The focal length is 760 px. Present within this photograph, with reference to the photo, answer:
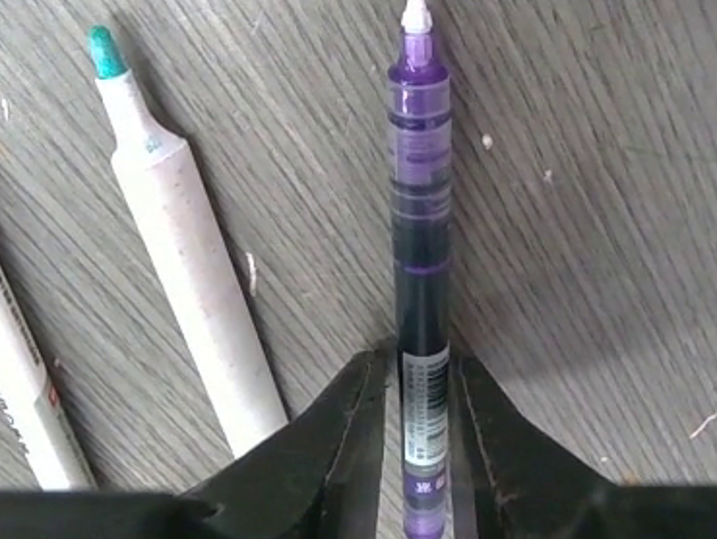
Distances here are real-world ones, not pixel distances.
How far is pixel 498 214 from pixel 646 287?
0.031m

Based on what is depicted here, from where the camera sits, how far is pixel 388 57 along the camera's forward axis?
115 mm

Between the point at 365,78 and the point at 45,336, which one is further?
the point at 45,336

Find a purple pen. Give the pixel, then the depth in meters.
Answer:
(421, 231), 0.122 meters

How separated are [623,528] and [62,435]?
157mm

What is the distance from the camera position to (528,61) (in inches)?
4.42

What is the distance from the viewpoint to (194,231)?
5.13 inches

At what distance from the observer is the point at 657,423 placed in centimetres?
15.1

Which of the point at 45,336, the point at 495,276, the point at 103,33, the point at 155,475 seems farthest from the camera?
the point at 155,475

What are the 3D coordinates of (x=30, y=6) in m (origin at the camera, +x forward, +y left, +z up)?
(0.120, 0.049, 0.040)

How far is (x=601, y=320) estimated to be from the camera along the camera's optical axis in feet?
0.452

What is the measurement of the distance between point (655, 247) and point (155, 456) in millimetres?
120

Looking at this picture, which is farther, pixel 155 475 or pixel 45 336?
pixel 155 475

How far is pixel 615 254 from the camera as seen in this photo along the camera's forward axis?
0.129 m

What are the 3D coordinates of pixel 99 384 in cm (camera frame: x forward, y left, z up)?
(16.7, 5.5, -2.5)

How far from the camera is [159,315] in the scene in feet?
0.501

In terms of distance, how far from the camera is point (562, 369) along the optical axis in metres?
0.146
